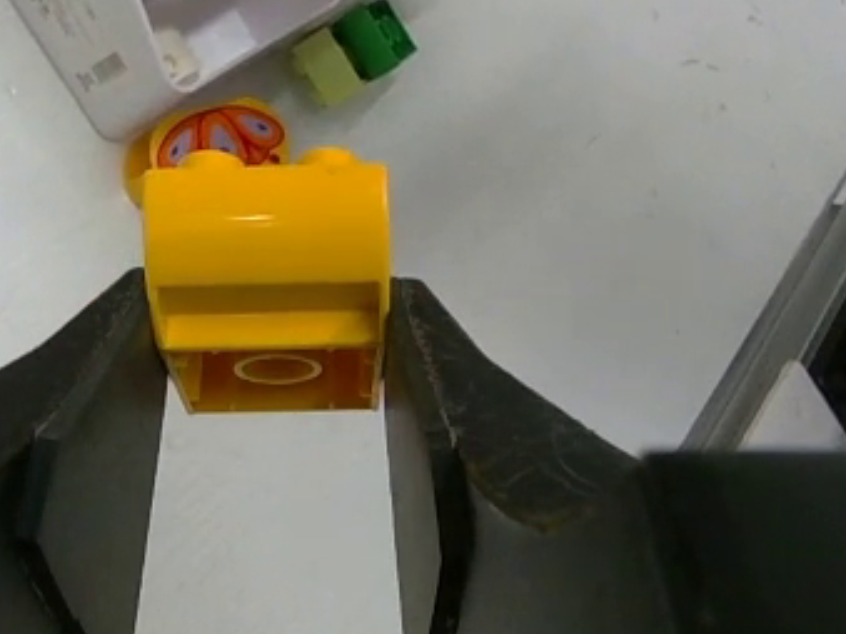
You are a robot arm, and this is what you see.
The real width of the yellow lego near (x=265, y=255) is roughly 3.2 cm.
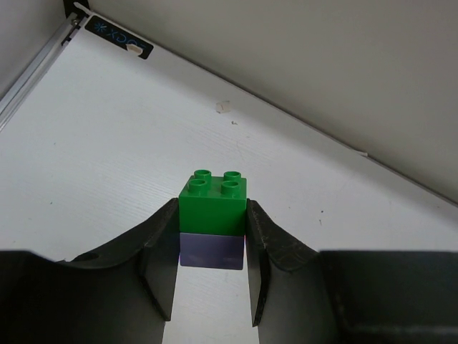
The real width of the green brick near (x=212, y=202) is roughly 3.1 cm.
